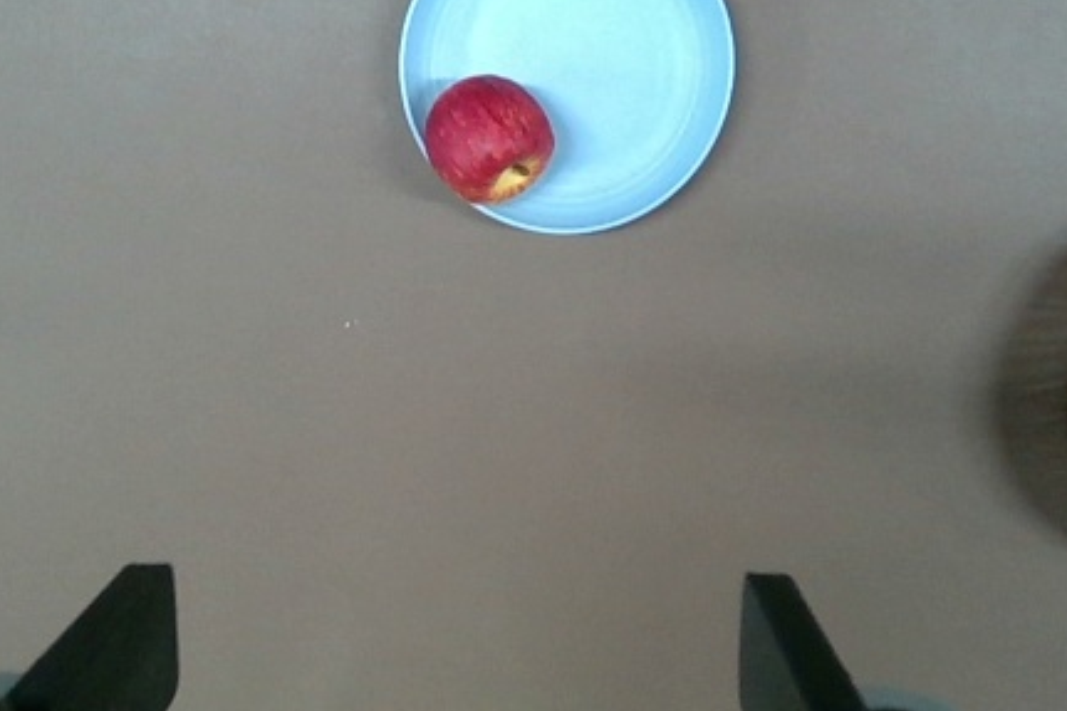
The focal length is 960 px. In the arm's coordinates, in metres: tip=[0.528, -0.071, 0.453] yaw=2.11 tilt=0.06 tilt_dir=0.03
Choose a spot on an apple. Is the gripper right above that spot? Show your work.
Apple: pixel (488, 139)
Where the gripper would land: (526, 261)
Offset right in the image: about -0.018 m
Offset up in the image: about 0.079 m
Image right, in the arm's axes = (cos(yaw), sin(yaw)) = (cos(2.11), sin(2.11)) = (-0.513, 0.858)
Image up, in the arm's axes = (-sin(yaw), cos(yaw)) = (-0.858, -0.513)
Move = offset right * image right + offset up * image up = -0.018 * (-0.513, 0.858) + 0.079 * (-0.858, -0.513) = (-0.059, -0.056) m
Target = tip + move = (0.528, -0.071) + (-0.059, -0.056) = (0.469, -0.127) m
Distance to move = sqrt((-0.059)^2 + (-0.056)^2) = 0.081 m
Lined up (within 0.02 m)? 0.081 >= 0.02, so no
